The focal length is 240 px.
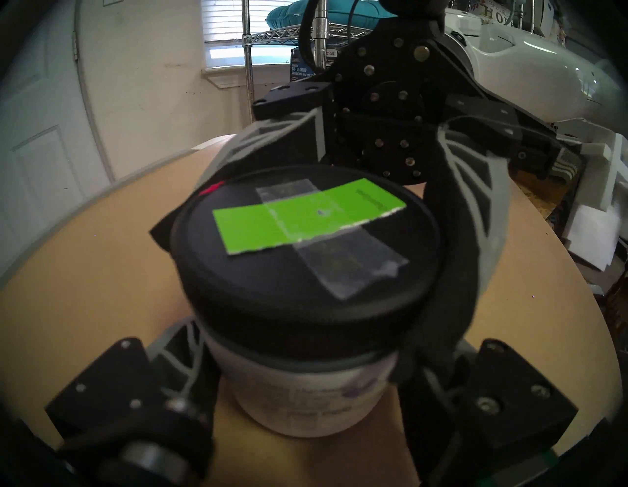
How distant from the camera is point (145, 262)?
0.15 meters

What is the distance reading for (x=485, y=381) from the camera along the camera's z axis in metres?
0.05

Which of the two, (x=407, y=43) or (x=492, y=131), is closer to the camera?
(x=492, y=131)

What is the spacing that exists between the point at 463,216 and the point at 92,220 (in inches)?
10.93

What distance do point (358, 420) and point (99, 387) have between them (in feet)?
0.29

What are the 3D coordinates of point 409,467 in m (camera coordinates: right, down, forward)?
(0.037, 0.086, 0.075)

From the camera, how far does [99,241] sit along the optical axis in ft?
0.55

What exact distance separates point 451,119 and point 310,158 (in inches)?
2.38

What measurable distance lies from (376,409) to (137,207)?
0.822ft

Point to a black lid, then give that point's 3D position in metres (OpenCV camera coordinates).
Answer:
(272, 291), at (-0.008, 0.010, 0.048)

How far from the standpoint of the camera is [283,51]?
836 millimetres

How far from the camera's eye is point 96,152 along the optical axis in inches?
26.87

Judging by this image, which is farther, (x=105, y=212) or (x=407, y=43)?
(x=105, y=212)

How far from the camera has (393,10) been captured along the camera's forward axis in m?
0.09

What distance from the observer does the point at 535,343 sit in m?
0.11

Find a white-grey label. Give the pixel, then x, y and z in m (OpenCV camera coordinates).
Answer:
(299, 397), at (-0.004, 0.042, 0.060)

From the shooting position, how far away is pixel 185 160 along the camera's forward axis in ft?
1.01

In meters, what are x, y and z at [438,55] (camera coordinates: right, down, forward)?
(0.053, -0.079, 0.087)
